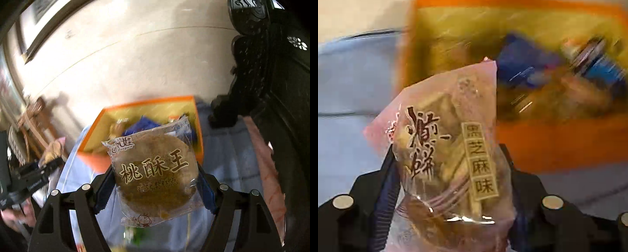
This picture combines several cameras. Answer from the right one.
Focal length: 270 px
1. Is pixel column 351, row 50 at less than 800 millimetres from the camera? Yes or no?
Yes
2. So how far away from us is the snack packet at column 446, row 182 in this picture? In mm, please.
Maybe 90 millimetres.
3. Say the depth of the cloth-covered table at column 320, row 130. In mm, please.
279 millimetres.
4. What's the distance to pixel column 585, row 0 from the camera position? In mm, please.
Pixel column 585, row 0 sits about 372 millimetres away.
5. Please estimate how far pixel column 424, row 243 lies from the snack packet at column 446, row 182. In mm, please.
24 millimetres or so.
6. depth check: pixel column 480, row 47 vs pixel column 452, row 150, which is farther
My answer is pixel column 480, row 47.
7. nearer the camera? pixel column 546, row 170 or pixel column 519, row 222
That's pixel column 519, row 222.
